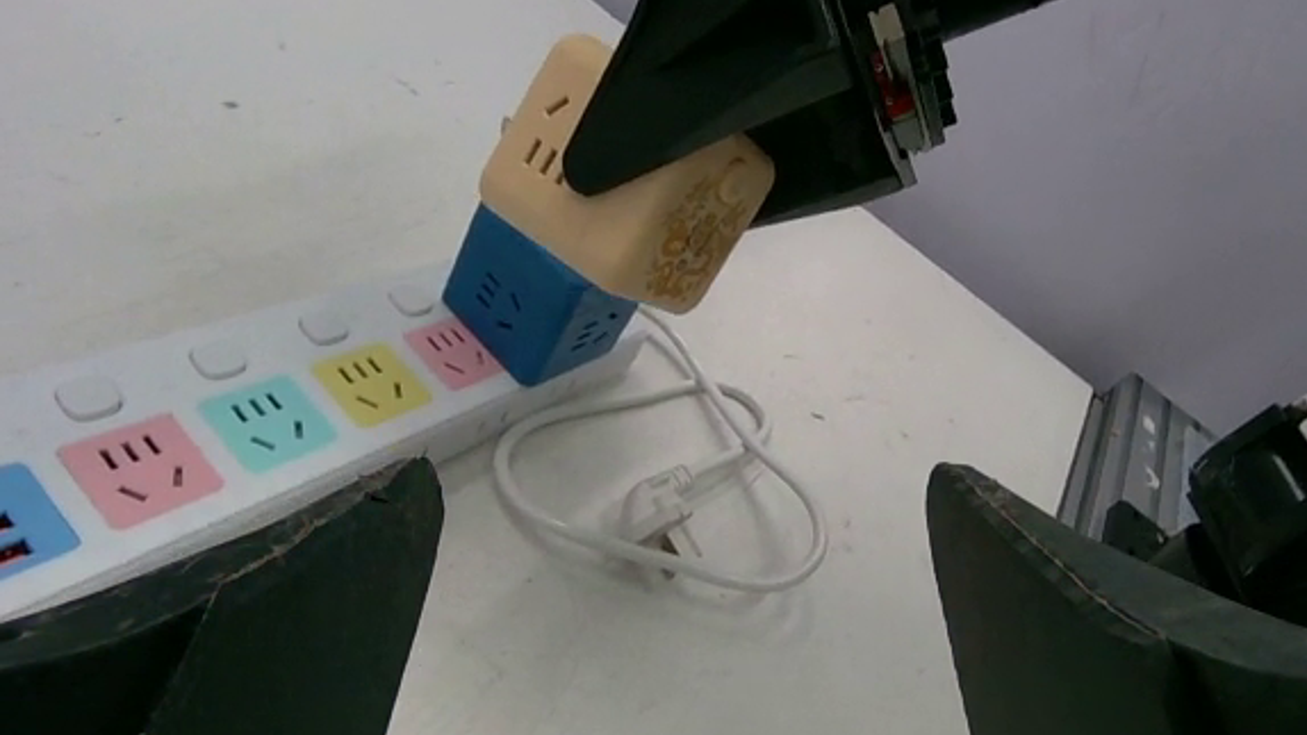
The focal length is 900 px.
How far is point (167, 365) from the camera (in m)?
0.301
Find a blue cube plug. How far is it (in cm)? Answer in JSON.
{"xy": [524, 303], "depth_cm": 35.5}
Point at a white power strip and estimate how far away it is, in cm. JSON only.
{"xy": [153, 451], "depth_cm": 27.8}
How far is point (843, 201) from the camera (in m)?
0.290
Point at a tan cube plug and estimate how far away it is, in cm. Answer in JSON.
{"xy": [654, 237], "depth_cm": 24.0}
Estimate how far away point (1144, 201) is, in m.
0.689
